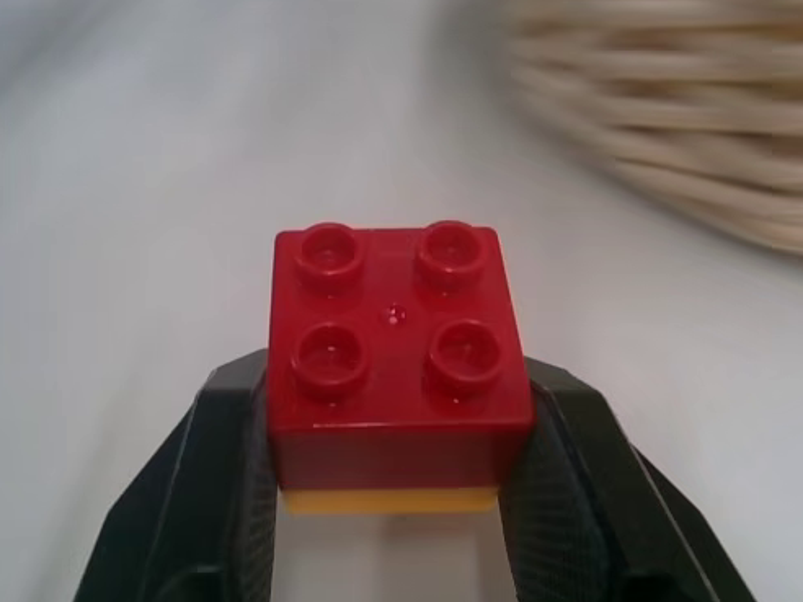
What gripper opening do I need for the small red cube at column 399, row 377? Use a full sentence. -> The estimated width of the small red cube at column 399, row 377 is 31 millimetres.
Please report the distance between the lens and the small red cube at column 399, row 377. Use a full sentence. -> From where the picture was taken, the small red cube at column 399, row 377 is about 78 millimetres away.
